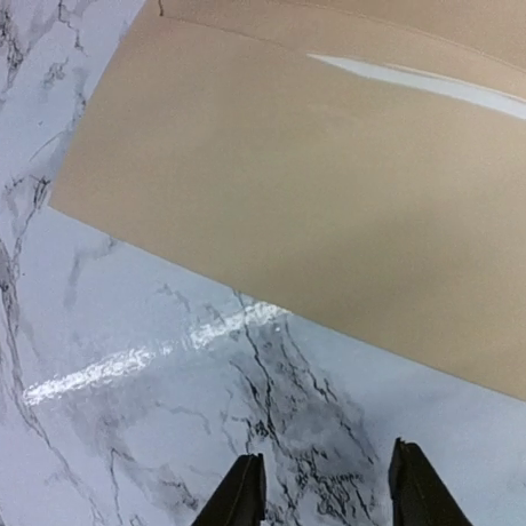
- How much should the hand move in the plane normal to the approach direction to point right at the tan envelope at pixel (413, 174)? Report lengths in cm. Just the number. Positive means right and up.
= (3.1, 6.3)
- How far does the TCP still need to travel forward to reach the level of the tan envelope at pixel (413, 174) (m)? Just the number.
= 0.061
